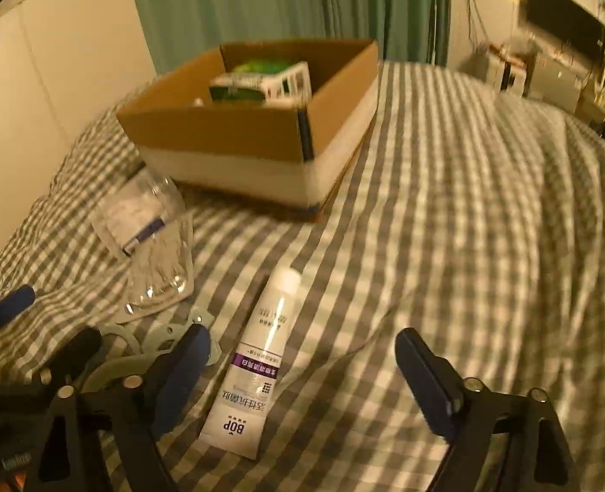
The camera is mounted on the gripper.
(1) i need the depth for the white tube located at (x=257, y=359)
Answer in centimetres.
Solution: Around 13.3 cm
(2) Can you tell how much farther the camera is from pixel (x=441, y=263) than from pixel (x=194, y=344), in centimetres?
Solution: Around 9.1 cm
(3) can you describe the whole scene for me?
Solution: a checked cloth covers most of the view, with an open cardboard box towards the back holding a green and white package. in front of it are a white tube with a purple band, some clear plastic packets and a pale green object with loops. dark gripper fingers reach in from the bottom, and there's a green curtain in the background.
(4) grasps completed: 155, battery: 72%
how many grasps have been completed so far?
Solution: 155 grasps
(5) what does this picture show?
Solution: a white tube, some clear plastic packets and an open cardboard box lying on a checked cloth, with dark gripper fingers at the bottom edge.
